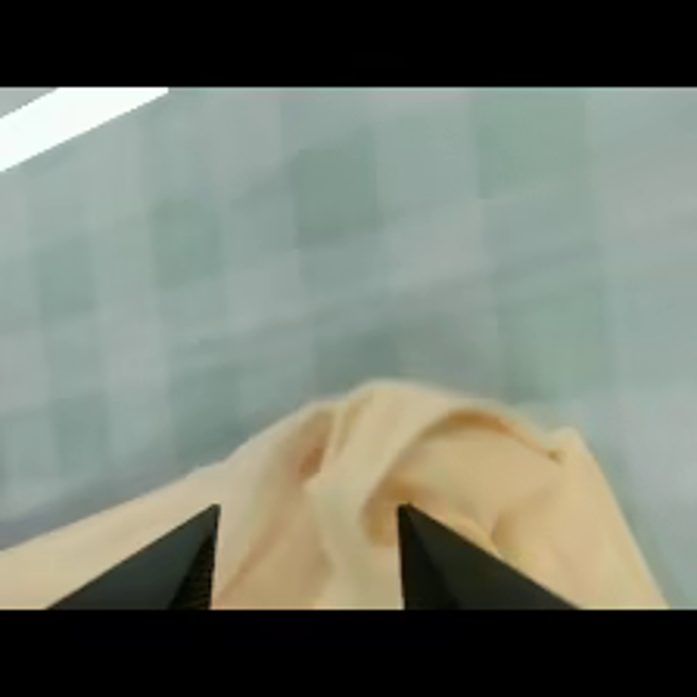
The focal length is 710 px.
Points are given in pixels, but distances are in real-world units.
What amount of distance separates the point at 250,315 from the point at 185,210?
6.1 centimetres

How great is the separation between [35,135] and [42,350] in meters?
0.112

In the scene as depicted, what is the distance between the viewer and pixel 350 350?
289mm

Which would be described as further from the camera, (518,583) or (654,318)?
(654,318)

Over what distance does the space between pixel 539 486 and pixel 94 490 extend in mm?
213

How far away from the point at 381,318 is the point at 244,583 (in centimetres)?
12.2

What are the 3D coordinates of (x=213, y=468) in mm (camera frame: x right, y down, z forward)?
(-40, 35, 317)

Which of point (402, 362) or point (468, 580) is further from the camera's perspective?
point (402, 362)

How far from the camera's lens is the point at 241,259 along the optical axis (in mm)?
312

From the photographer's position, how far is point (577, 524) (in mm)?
244

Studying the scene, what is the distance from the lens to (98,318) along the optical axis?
1.147ft

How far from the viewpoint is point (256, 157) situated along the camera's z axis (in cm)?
30.7

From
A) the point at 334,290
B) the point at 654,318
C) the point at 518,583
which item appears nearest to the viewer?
the point at 518,583

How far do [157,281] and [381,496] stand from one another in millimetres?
148

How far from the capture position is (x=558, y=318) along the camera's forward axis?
9.91 inches

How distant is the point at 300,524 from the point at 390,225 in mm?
124

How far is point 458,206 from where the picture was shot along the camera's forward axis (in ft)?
0.877

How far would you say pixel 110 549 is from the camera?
33.9 centimetres

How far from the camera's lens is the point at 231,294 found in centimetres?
31.3

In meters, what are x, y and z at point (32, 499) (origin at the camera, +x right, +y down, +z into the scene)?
(-0.141, 0.057, 0.372)

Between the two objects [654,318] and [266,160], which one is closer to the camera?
[654,318]

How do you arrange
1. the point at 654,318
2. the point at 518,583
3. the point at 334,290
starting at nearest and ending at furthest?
the point at 518,583 → the point at 654,318 → the point at 334,290

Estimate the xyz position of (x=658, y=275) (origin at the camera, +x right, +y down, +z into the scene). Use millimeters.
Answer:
(117, -38, 237)
